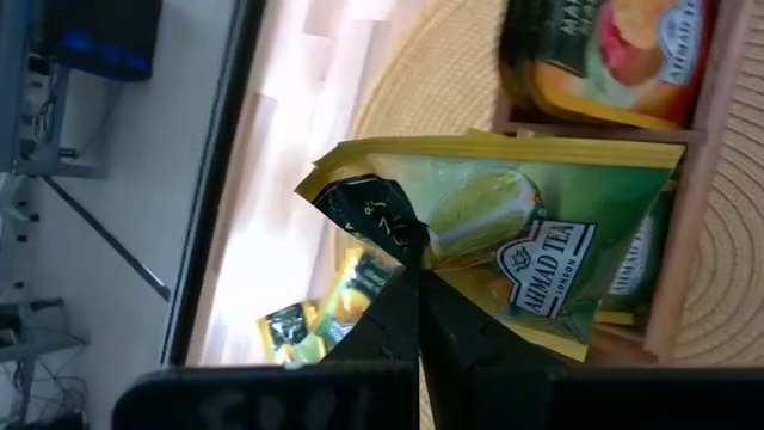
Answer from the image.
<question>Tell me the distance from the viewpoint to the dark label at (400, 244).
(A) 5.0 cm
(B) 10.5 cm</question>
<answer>B</answer>
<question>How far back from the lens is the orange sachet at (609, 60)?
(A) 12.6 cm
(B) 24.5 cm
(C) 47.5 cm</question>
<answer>A</answer>
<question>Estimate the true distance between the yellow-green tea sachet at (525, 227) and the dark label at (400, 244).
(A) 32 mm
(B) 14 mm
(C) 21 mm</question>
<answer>A</answer>
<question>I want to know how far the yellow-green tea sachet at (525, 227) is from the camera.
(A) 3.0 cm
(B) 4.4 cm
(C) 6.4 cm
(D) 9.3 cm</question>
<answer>D</answer>
